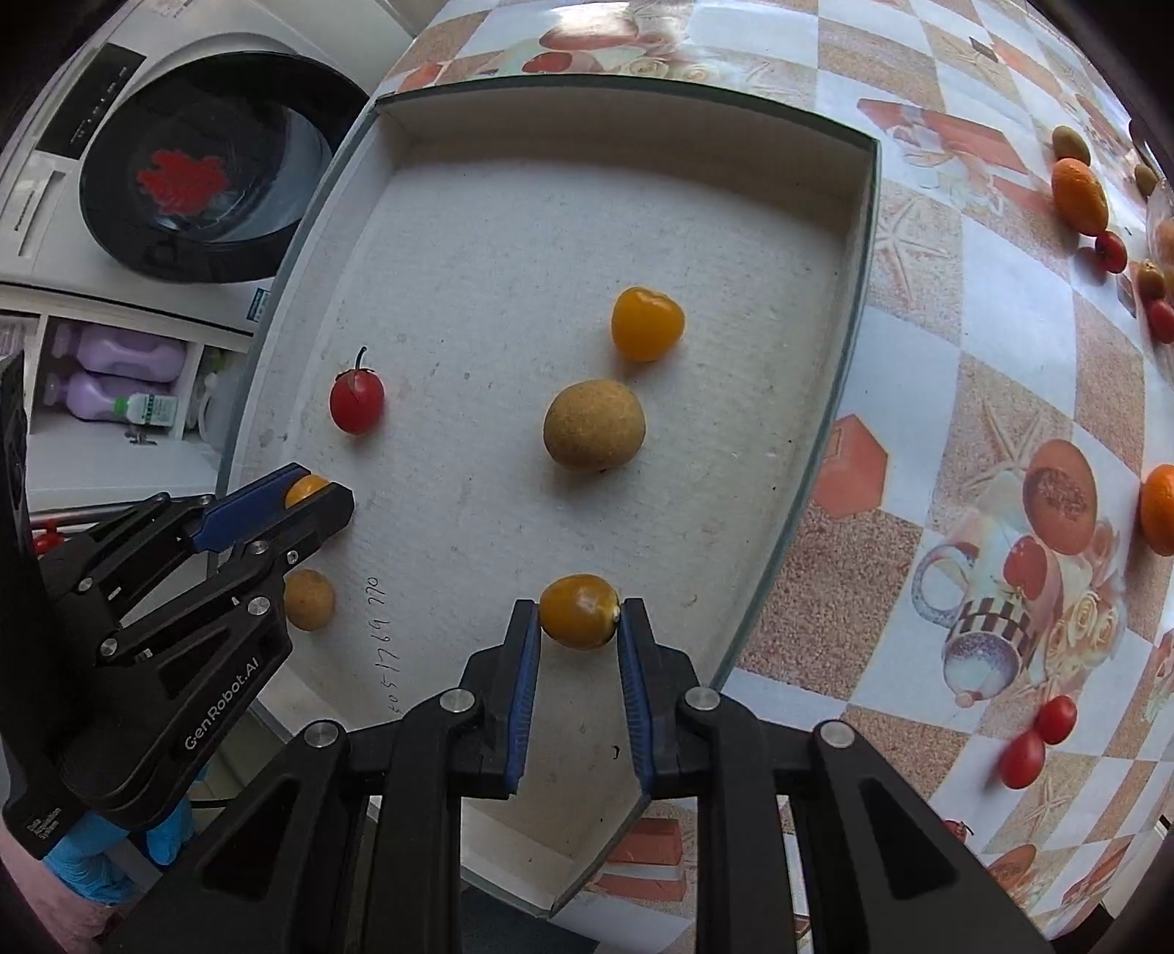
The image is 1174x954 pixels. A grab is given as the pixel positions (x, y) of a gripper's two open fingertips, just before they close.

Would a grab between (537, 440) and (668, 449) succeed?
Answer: Yes

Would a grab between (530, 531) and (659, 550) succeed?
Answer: No

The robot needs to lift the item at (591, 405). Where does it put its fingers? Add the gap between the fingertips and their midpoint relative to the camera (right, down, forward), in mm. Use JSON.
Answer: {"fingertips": [[519, 461], [688, 400]], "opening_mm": 55, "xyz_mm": [7, -21, 133]}

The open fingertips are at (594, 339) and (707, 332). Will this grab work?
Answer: Yes

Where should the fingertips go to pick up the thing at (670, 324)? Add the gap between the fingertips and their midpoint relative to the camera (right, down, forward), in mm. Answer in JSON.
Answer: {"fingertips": [[584, 323], [718, 349]], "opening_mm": 42, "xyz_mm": [22, -50, 129]}

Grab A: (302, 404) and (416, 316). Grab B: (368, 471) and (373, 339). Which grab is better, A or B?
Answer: B

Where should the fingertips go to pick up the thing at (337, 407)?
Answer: [[320, 420], [423, 385]]

